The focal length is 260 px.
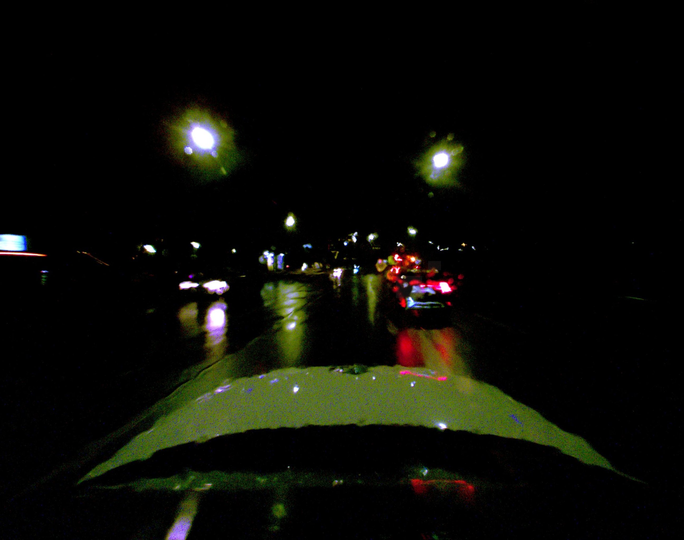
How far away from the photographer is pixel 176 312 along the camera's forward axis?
908 centimetres

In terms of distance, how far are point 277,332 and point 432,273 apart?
15.4 ft

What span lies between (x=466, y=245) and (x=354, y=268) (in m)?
36.7

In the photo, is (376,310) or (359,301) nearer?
(376,310)

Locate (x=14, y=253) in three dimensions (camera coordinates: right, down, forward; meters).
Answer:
(-20.63, -0.94, 15.88)

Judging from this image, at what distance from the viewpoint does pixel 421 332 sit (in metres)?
7.26

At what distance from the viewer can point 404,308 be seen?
7.50 meters

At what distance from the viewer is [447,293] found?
737 cm

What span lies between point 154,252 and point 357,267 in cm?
4399

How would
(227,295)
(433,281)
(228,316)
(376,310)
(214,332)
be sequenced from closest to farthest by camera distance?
(214,332)
(433,281)
(228,316)
(376,310)
(227,295)

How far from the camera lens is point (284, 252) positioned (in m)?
46.7

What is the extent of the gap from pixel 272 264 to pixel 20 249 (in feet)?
186

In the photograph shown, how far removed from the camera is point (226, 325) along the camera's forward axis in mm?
7240

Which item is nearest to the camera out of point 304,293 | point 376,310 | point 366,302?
point 376,310

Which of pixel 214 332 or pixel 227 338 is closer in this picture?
pixel 227 338

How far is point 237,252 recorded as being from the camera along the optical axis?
212ft

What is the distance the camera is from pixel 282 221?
39319 mm

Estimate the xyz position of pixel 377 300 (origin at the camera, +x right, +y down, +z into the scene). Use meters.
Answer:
(1.53, 1.60, 12.73)

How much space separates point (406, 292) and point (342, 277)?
4897 cm

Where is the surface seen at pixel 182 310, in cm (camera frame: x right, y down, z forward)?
(-627, 157, 975)

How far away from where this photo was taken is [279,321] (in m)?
7.53

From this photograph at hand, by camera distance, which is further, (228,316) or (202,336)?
(228,316)

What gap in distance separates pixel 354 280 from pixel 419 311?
48.6 meters
